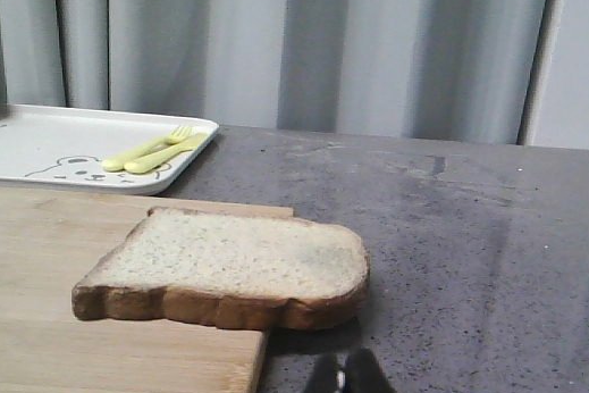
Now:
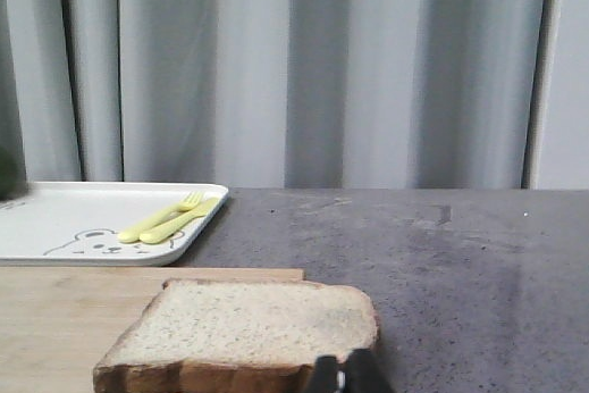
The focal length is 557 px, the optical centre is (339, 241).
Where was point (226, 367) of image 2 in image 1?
[211, 295]
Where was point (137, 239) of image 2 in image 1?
[122, 168]
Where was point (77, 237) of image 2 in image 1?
[59, 163]
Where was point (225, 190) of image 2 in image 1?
[214, 125]
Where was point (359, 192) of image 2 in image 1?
[352, 138]
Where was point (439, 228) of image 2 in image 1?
[433, 178]
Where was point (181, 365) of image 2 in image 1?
[164, 290]
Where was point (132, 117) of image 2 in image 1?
[120, 42]
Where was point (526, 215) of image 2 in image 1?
[520, 170]
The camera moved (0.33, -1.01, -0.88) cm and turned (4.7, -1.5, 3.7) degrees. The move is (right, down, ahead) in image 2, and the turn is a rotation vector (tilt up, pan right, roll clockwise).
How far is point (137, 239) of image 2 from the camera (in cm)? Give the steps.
In image 1: (122, 168)
Lens distortion: small
Corrected for the turn = (122, 168) rotated by (-4.7, 1.5, -3.7) degrees = (137, 228)
Disparity in y = 228 − 239 = -11 px
Pixels from centre = 228 − 241 = -13 px
Depth = (focal length × move down − pixels from centre × move ahead) ÷ disparity = (557 × (-1.01) − (-13) × (-0.88)) ÷ (-11) = (-562.57 − 11.44) ÷ (-11) = -574.01 ÷ (-11) = 52.2 cm
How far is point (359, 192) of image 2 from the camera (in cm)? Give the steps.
In image 1: (352, 138)
Lens distortion: small
Corrected for the turn = (352, 138) rotated by (-4.7, 1.5, -3.7) degrees = (361, 183)
Disparity in y = 183 − 192 = -9 px, too small to triangulate
Depth ≈ 73.6 cm
